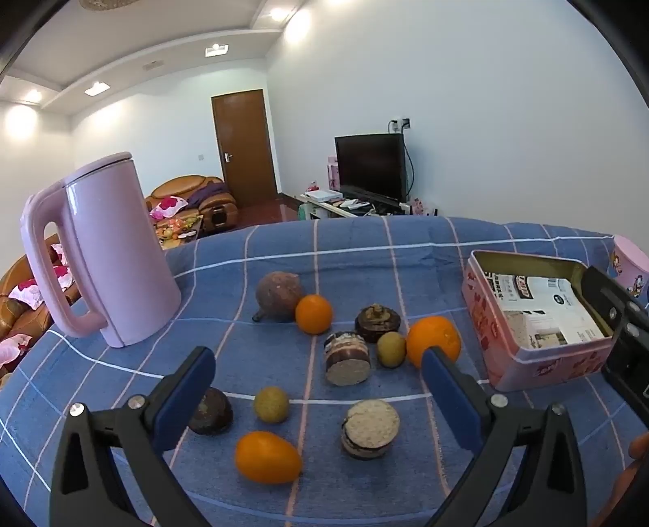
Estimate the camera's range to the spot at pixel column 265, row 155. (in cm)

Roughly 400.4 centimetres.

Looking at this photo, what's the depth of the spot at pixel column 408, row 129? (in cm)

Close to 141.6 centimetres.

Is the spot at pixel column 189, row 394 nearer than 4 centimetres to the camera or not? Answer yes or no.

no

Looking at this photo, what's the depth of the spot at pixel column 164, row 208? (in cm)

The depth is 279.3 centimetres.

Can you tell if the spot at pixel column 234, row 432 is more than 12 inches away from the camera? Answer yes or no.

no

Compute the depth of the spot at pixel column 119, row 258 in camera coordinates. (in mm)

203 millimetres or so.

